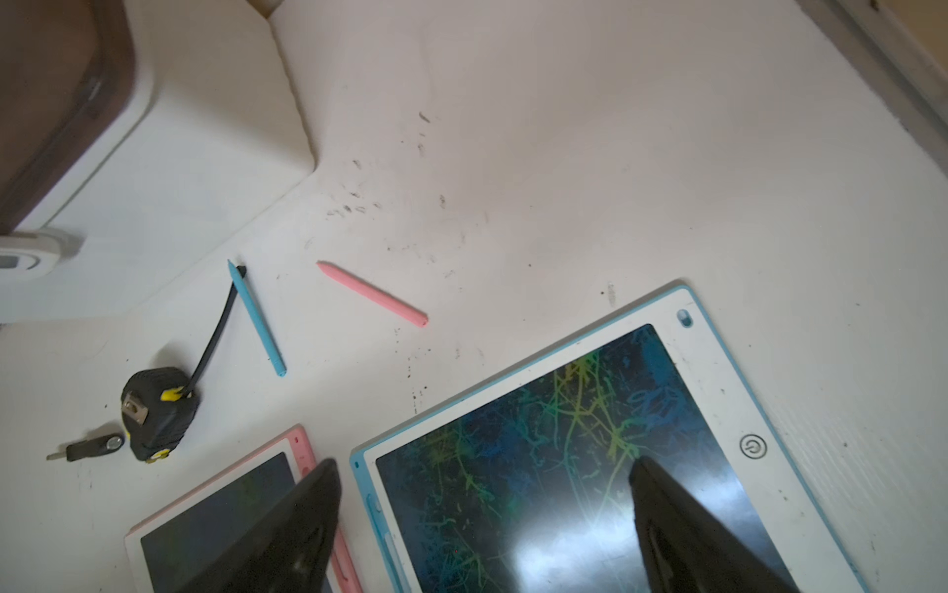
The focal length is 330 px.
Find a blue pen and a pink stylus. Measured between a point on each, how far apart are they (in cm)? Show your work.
Blue pen: at (235, 275), depth ≈ 31.5 cm
Pink stylus: at (380, 297), depth ≈ 27.0 cm
Difference across the image ≈ 15.4 cm
Depth difference = 31.5 − 27.0 = 4.5 cm
Distance = √(difference across the image² + depth difference²) = √(15.4² + 4.5²) = 16.0 cm
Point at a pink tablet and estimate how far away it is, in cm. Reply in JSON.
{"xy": [179, 540], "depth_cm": 33.3}
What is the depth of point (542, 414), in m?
0.224
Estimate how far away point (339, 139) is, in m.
0.294
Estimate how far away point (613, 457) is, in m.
0.209
